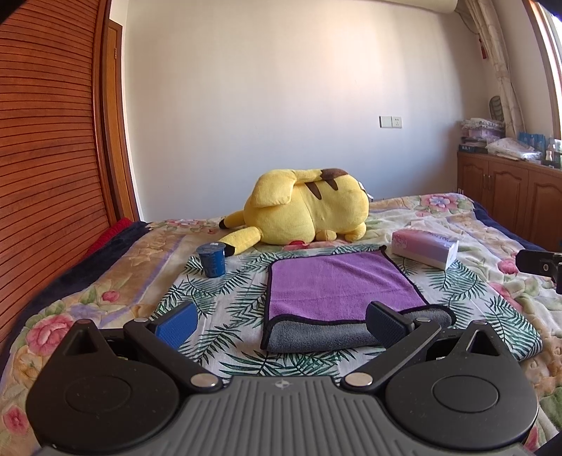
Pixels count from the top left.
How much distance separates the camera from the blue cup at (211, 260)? I'd say 54.5 centimetres.
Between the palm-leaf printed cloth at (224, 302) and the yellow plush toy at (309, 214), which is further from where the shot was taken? The yellow plush toy is more distant.
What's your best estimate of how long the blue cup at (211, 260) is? It comes to about 7.9 centimetres.
